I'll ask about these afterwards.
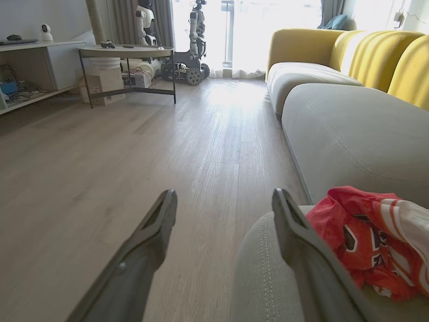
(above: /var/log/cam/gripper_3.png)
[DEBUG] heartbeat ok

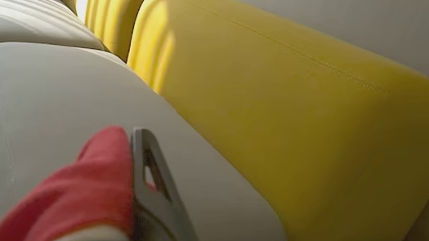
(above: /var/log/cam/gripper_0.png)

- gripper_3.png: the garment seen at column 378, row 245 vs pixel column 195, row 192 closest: The garment seen at column 378, row 245.
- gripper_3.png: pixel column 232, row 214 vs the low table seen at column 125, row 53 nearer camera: Pixel column 232, row 214.
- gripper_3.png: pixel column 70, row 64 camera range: 6.9 ft.
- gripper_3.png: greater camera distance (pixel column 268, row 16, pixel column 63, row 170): Pixel column 268, row 16.
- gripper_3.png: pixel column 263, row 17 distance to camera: 11.2 ft.
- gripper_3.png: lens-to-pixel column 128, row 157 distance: 4.5 ft.
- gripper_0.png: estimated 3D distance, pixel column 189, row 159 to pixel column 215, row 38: 1.3 ft.
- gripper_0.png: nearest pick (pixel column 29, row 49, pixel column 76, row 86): Pixel column 76, row 86.
